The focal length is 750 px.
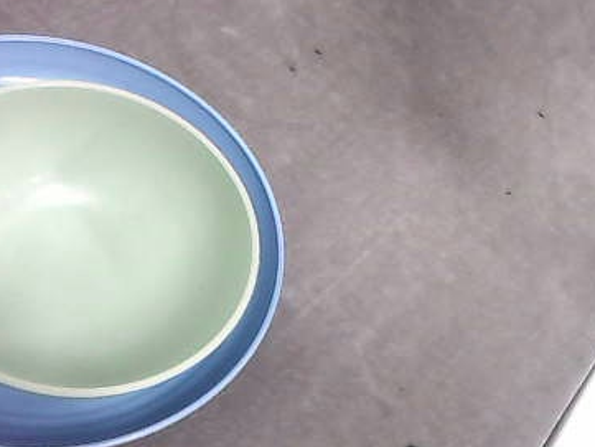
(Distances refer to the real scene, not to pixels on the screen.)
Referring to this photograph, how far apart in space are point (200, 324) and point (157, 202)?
6.8 cm

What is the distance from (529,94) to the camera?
0.525 m

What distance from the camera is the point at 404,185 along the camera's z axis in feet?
1.469

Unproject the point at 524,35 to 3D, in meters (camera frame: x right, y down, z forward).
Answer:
(0.168, -0.139, 0.554)

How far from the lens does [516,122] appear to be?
50.6 cm

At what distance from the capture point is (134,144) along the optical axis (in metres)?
0.365

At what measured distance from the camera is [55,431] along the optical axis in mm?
293

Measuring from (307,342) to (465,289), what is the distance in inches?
4.15

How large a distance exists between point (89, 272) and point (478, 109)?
0.278 metres

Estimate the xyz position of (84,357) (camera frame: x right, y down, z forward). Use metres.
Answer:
(-0.088, 0.056, 0.324)

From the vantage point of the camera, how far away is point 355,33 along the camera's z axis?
0.492 meters

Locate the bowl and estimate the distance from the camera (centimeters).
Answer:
(68,233), 35.7 centimeters

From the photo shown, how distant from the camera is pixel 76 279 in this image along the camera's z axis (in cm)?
34.8

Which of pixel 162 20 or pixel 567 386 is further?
pixel 162 20

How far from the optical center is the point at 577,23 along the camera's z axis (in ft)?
1.912

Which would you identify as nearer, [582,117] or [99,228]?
[99,228]

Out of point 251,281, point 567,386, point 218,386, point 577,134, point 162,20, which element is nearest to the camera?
point 218,386
